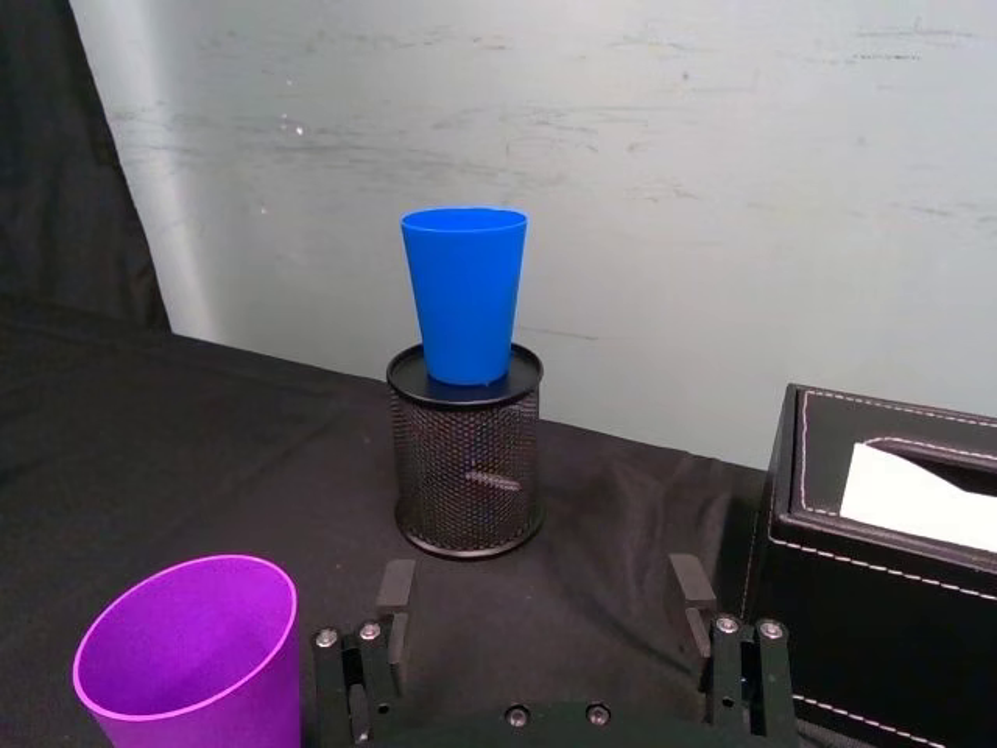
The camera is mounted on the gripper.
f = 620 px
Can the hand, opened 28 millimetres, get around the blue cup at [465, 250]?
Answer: no
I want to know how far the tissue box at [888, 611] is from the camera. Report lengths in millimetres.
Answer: About 216 millimetres.
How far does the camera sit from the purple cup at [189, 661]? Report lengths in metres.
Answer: Maybe 0.22 metres.
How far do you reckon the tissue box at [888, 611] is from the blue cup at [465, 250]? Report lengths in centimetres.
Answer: 22 centimetres
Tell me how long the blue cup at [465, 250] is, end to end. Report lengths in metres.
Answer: 0.10 metres end to end.
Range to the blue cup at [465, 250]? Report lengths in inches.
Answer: Around 11 inches.
